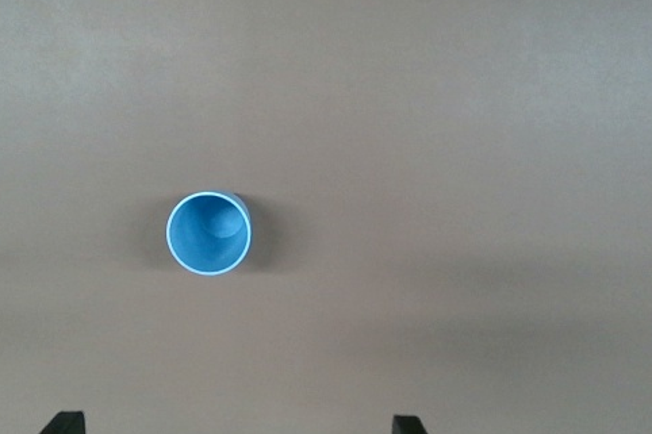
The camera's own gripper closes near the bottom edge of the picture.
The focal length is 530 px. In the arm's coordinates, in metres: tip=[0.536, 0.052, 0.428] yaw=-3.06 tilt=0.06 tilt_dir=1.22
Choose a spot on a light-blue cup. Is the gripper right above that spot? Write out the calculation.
Light-blue cup: pixel (210, 223)
Where the gripper would land: (274, 223)
Offset right in the image ~ -0.070 m
Offset up in the image ~ 0.001 m
Image right, in the arm's axes = (cos(yaw), sin(yaw)) = (cos(-3.06), sin(-3.06)) = (-0.997, -0.082)
Image up, in the arm's axes = (-sin(yaw), cos(yaw)) = (0.082, -0.997)
Move = offset right * image right + offset up * image up = -0.070 * (-0.997, -0.082) + 0.001 * (0.082, -0.997) = (0.070, 0.005) m
New position = tip + move = (0.536, 0.052) + (0.070, 0.005) = (0.606, 0.057) m
Length of the move = sqrt(0.070**2 + 0.005**2) = 0.070 m
Lined up (within 0.02 m)? 0.070 >= 0.02, so no
